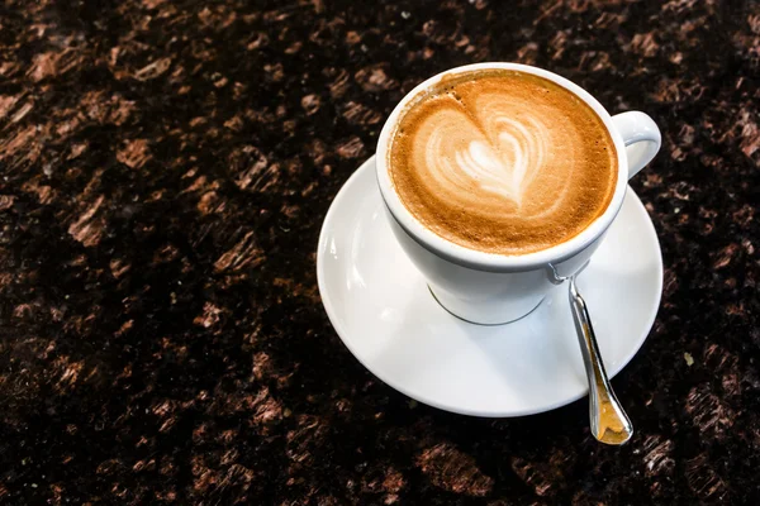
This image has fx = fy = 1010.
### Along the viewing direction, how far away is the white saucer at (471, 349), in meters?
0.423 m

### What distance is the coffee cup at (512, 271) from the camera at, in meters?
0.379 m

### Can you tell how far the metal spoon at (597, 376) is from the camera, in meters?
0.404 m

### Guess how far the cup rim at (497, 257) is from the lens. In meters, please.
0.377 m

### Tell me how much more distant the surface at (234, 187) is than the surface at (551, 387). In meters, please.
0.082 m

